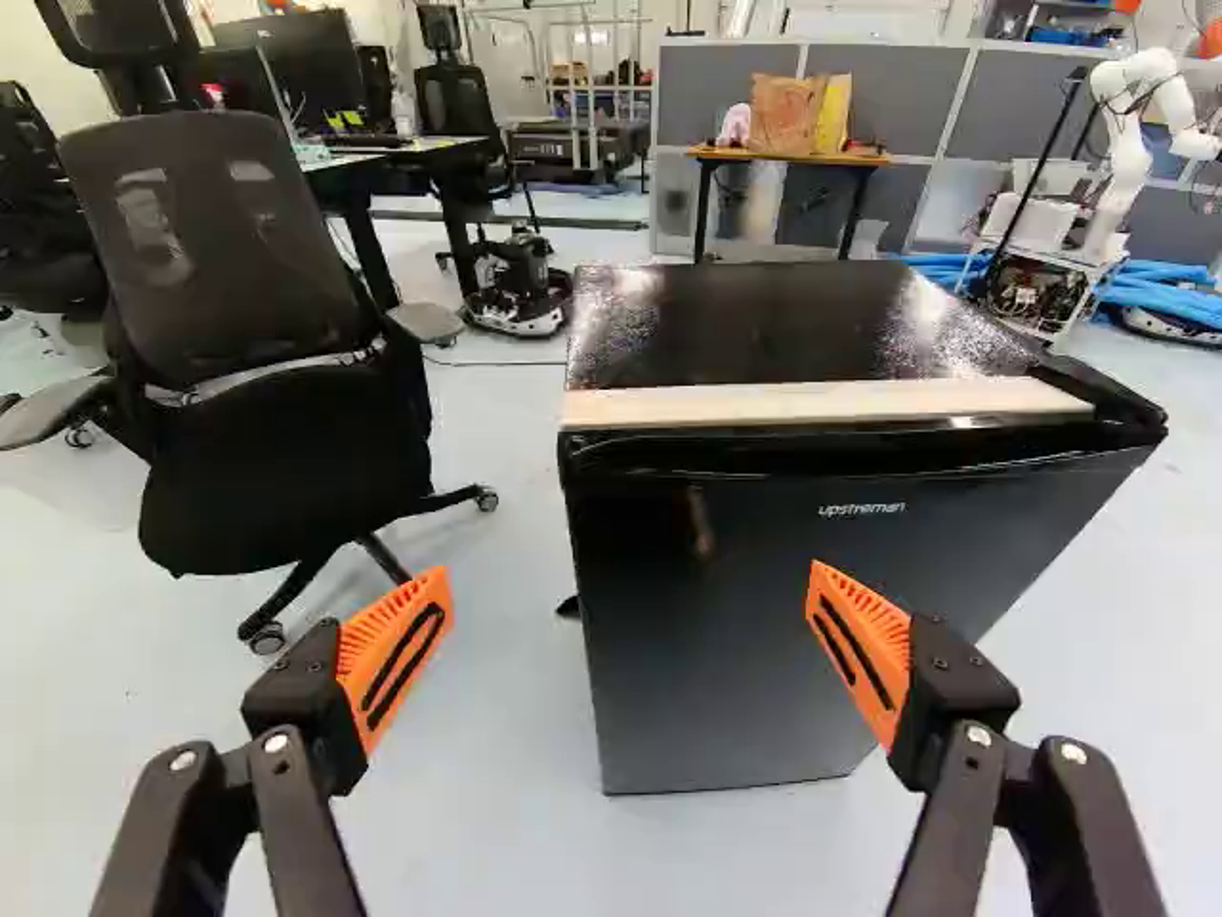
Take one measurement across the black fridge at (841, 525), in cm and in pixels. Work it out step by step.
Real size ≈ 45.0 cm
Endpoints: (569, 532), (1090, 519)
Apparent size = √((1090 - 569)² + (532 - 519)²) = 521 px
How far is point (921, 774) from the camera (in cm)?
11.3
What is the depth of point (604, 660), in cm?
48.9
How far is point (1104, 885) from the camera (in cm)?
7.5
